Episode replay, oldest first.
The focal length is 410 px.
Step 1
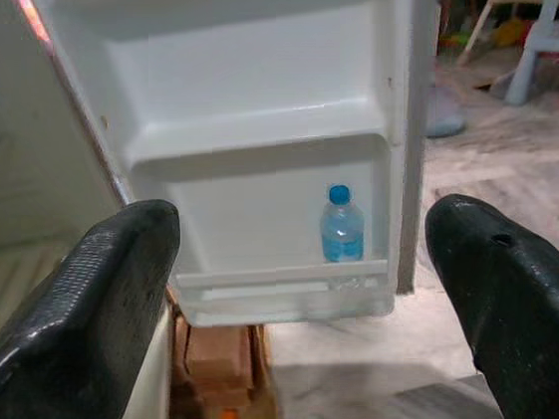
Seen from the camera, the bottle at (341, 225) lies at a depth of 558 millimeters.
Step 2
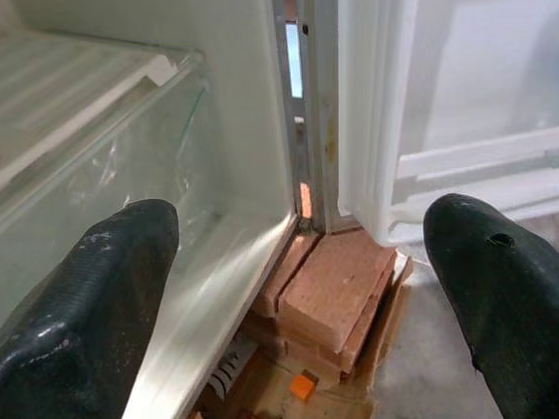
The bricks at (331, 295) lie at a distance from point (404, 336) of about 230 millimeters.
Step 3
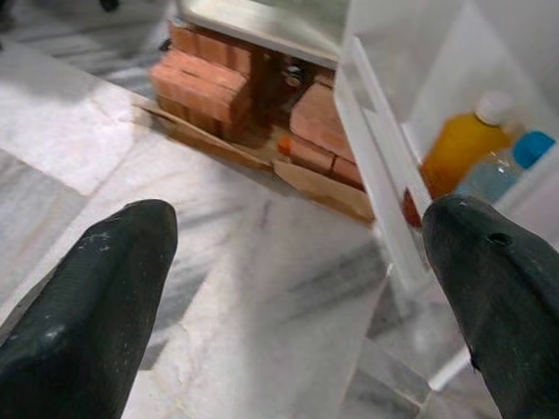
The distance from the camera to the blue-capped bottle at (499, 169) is 334 millimeters.
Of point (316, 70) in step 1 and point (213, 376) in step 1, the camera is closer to point (316, 70) in step 1.
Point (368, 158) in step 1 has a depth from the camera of 522 millimeters.
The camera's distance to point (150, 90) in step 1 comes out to 485 millimeters.
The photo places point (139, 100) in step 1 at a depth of 493 millimeters.
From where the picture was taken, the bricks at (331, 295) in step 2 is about 533 millimeters away.
